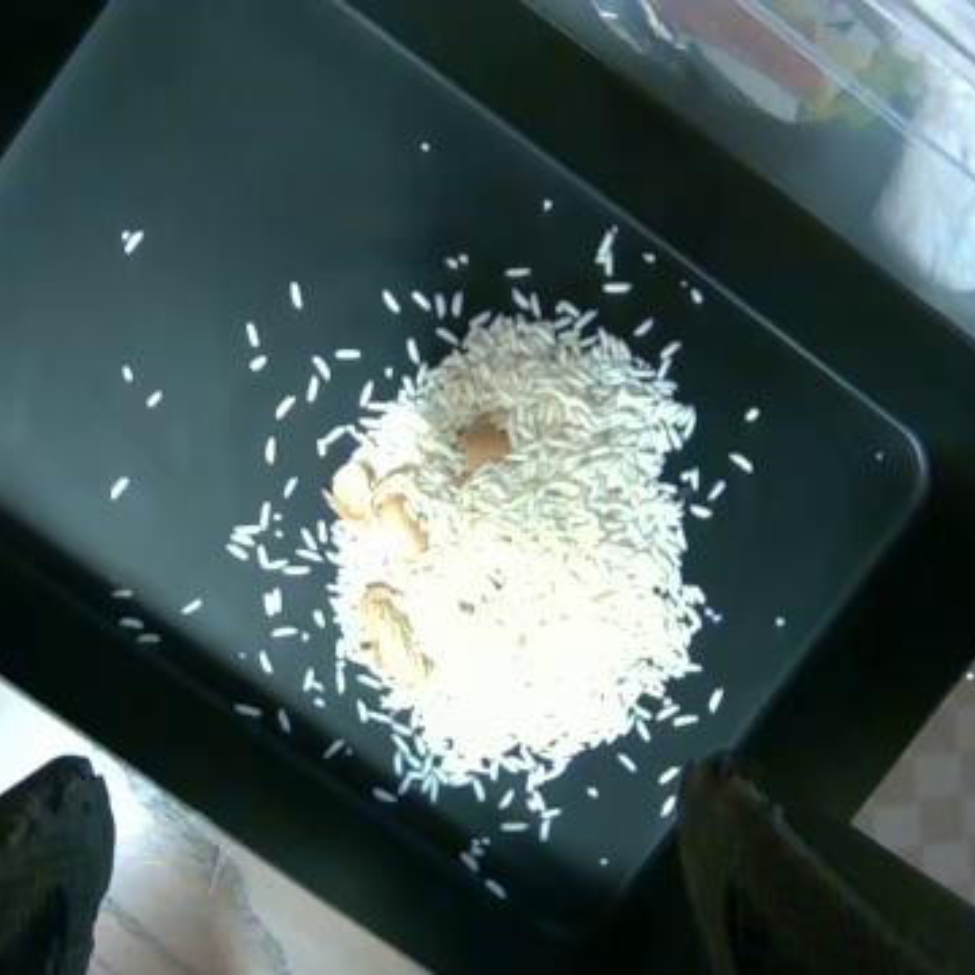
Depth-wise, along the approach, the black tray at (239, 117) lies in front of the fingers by 17.1 cm.
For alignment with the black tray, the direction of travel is left.
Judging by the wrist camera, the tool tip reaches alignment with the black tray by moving up.
